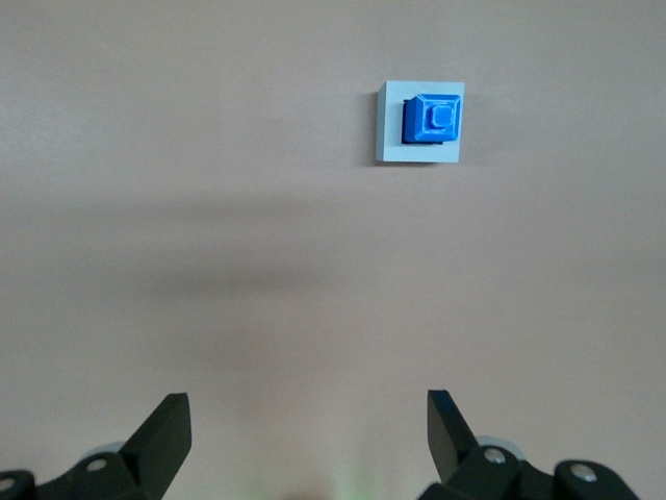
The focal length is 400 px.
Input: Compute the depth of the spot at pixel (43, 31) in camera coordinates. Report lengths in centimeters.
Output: Depth: 50.1 centimeters.
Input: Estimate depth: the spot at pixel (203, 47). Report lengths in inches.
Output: I'd estimate 20.2 inches.
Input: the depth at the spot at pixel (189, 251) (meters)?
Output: Its depth is about 0.567 meters.
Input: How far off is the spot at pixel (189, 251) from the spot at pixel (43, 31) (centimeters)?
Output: It comes to 32.7 centimeters.
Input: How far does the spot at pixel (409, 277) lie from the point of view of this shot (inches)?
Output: Estimated at 23.1 inches.
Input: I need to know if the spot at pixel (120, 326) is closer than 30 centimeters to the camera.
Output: No.
